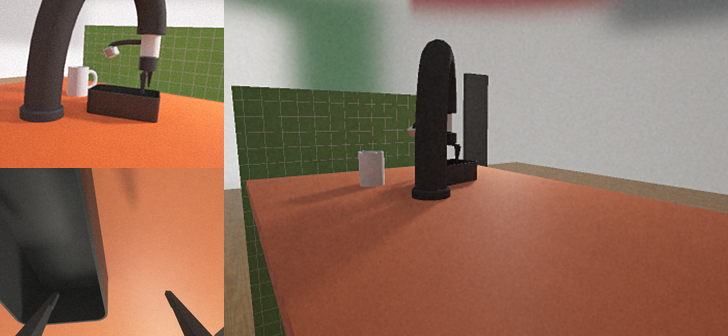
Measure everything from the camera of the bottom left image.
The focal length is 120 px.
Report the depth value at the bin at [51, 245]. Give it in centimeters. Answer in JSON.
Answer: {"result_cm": 14.2}
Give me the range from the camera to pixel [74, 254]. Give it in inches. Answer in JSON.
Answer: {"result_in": 5.9}
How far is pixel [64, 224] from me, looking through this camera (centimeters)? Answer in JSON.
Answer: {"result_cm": 12.9}
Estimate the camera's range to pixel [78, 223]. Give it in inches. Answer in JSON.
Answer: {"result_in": 5.1}
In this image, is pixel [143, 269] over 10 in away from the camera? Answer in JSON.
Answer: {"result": false}
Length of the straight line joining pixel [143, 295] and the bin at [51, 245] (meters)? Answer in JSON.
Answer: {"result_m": 0.160}
